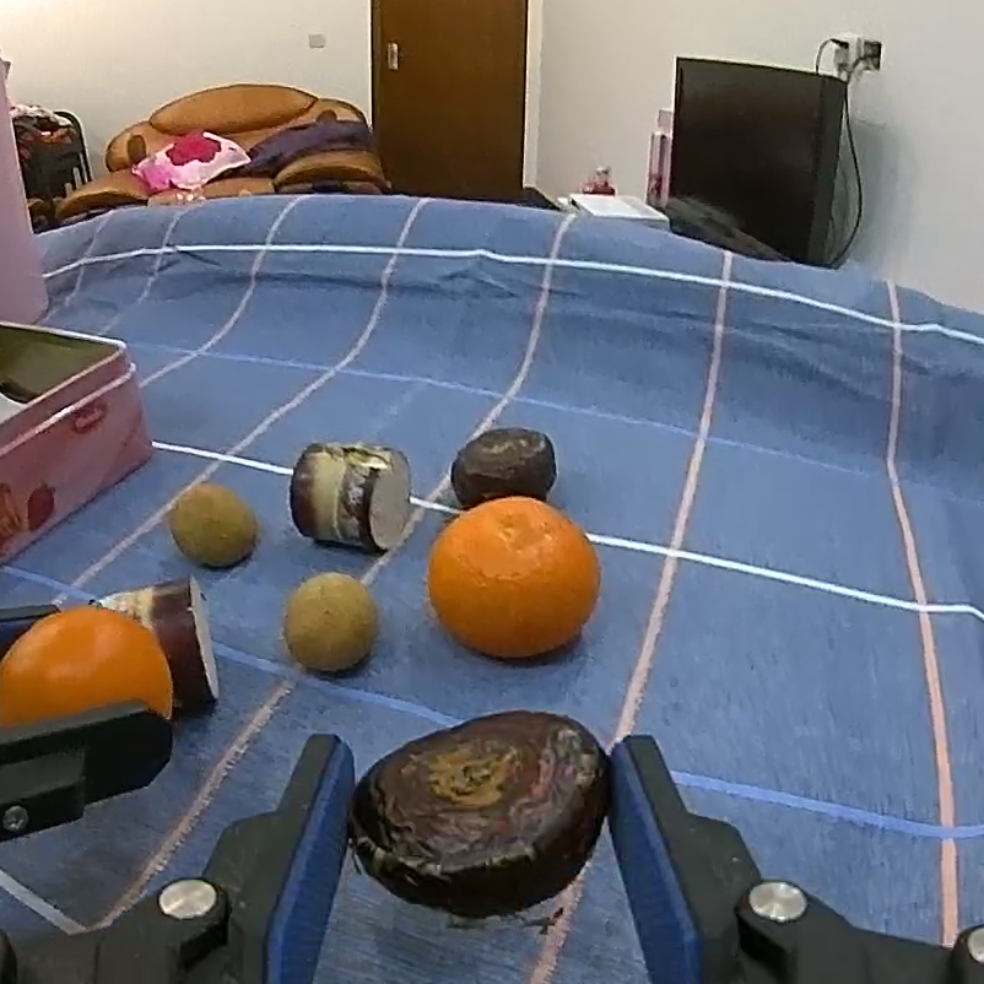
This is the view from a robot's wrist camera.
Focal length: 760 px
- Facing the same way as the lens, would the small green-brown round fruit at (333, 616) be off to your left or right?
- Left.
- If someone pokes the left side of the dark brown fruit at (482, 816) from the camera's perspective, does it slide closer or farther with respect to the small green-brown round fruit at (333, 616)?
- Farther.
